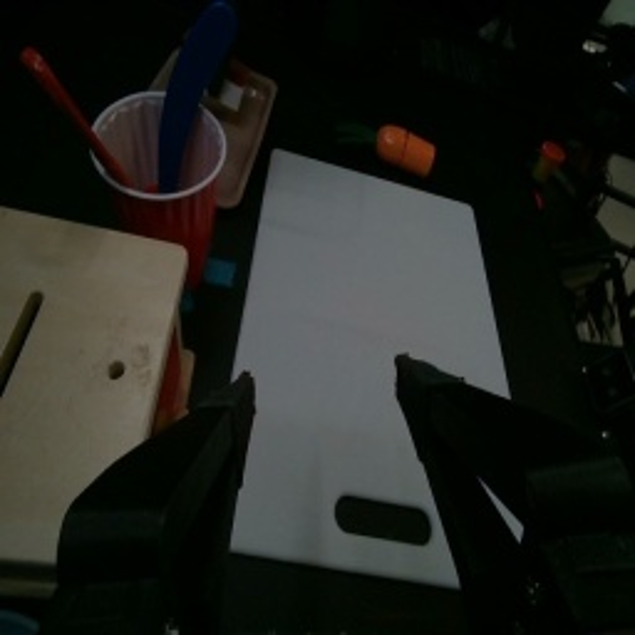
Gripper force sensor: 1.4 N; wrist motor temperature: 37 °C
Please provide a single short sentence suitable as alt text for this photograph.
A dark gripper is positioned over a cutting board on a dimly lit table, with a cup of utensils and a toy carrot nearby.
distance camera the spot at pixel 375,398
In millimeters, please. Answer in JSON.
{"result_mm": 357}
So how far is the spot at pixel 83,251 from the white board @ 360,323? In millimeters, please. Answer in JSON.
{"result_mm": 246}
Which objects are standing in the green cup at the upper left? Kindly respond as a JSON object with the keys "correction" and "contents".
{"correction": "The cup is red with a white interior, not green.", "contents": ["a long red object", "a long blue object"]}
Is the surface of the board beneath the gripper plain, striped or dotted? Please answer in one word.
Plain
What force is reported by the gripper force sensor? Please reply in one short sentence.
The gripper force sensor reports a force of 1.4 N.
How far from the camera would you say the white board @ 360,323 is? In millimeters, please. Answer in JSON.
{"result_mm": 392}
